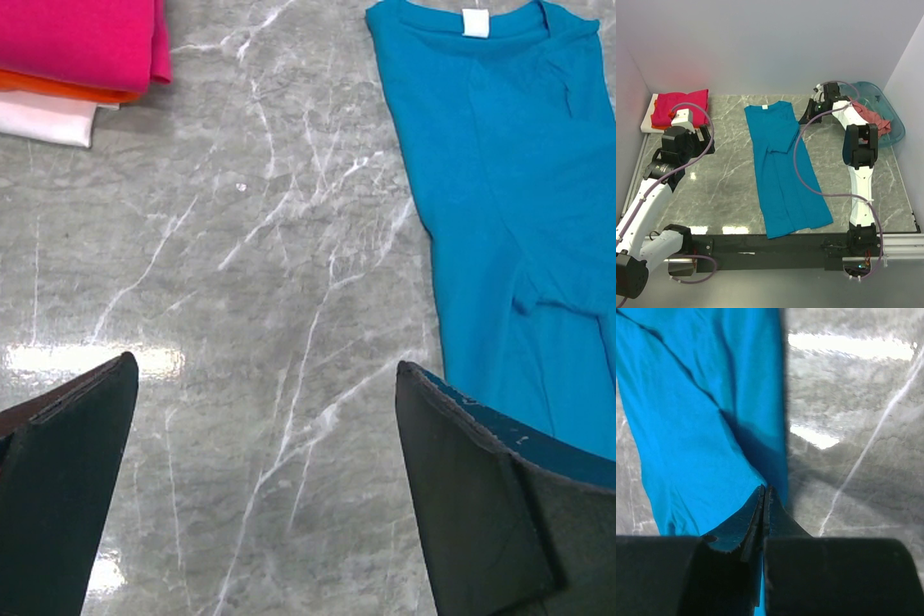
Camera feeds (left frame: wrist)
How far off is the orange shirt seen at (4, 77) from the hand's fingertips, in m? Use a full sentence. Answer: Right now, the orange shirt seen at (4, 77) is 0.295 meters from the gripper tips.
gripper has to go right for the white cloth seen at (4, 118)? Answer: Nope.
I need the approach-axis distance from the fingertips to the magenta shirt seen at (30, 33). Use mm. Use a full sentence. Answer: Measured along the approach axis, the fingertips are short of the magenta shirt seen at (30, 33) by 226 millimeters.
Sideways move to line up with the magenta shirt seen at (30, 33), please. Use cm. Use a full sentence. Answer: For the fingers to line up with the magenta shirt seen at (30, 33), the hand should shift 14.5 centimeters to the left.
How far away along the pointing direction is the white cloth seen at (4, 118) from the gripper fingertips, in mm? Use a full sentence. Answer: The along-axis distance from the fingertips to the white cloth seen at (4, 118) works out to 230 millimeters.
